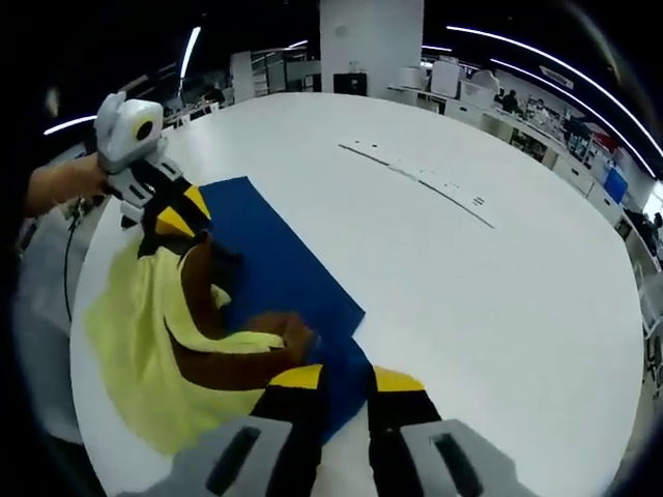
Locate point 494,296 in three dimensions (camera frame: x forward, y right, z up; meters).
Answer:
(0.154, 0.132, -0.026)

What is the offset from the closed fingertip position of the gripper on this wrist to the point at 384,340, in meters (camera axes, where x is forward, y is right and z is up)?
(0.009, 0.017, 0.007)

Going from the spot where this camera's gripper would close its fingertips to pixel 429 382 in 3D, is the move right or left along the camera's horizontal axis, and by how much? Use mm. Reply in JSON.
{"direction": "right", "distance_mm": 44}

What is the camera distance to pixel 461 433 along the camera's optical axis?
46mm

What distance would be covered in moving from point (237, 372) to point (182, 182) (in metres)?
0.218

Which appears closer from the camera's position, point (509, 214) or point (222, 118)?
point (509, 214)

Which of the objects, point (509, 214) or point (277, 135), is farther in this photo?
point (277, 135)

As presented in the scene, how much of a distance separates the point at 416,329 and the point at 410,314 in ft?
0.041

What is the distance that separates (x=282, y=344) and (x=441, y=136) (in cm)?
56.1

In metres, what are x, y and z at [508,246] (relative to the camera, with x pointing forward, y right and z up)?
(0.191, 0.185, 0.022)

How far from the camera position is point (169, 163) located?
17.6 cm

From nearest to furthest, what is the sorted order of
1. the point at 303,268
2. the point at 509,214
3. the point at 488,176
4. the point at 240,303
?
the point at 240,303, the point at 303,268, the point at 509,214, the point at 488,176

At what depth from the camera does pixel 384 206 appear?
0.228 metres

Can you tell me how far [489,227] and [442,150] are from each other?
9.38 inches

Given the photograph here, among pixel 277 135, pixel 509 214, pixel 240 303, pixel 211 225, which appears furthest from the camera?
pixel 277 135

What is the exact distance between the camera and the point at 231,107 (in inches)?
42.20

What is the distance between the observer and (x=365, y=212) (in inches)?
8.68

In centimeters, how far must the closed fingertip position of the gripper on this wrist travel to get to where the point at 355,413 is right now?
3.7

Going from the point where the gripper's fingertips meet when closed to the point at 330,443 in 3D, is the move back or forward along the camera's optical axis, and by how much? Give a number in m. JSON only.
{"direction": "back", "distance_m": 0.033}

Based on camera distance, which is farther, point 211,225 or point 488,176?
point 488,176

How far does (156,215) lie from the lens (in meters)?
0.155

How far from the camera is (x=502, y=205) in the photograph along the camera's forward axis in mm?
243

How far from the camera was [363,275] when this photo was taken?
170mm

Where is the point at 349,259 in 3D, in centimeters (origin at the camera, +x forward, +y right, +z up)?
(18.1, 0.7, 0.6)

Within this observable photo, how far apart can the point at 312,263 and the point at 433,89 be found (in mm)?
2390

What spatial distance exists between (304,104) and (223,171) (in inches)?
26.52

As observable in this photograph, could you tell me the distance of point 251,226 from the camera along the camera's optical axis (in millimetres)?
203
